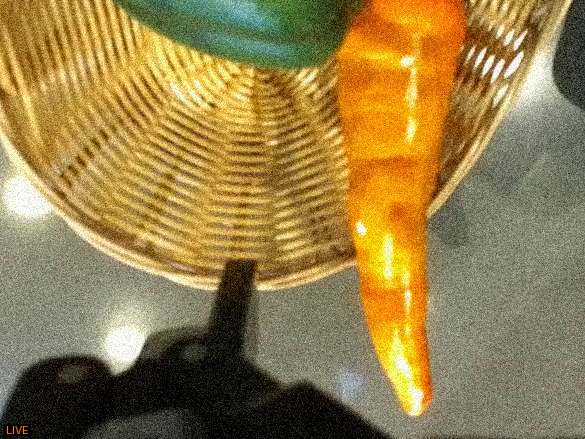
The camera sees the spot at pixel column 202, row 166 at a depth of twenty-six centimetres.
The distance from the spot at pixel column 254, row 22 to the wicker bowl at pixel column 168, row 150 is ten centimetres.
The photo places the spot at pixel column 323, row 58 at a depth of nineteen centimetres.
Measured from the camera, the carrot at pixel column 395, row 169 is twenty-one centimetres away.
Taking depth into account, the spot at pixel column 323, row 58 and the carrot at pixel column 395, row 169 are four centimetres apart.
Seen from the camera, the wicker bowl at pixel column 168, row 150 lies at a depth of twenty-five centimetres.
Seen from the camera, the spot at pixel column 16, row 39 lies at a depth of twenty-one centimetres.
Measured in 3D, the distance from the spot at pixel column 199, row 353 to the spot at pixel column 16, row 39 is fourteen centimetres.
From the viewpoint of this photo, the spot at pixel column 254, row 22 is sixteen centimetres away.
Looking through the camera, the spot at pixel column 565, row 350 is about thirty-seven centimetres away.
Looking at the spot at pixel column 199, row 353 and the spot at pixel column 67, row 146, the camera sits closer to the spot at pixel column 199, row 353.
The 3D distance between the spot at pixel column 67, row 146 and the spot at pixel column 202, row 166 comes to five centimetres.
